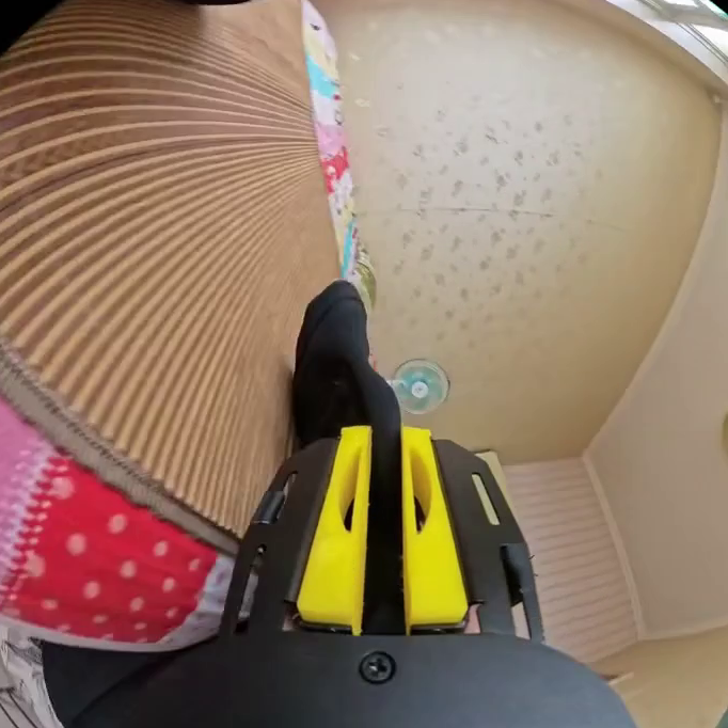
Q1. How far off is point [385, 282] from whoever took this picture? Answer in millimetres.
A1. 1946 millimetres.

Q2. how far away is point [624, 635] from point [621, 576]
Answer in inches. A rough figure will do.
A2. 29 inches.

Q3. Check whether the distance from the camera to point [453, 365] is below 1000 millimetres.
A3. No.

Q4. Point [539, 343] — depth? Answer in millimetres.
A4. 2235 millimetres.

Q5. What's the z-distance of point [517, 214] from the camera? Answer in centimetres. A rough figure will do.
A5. 162 centimetres.

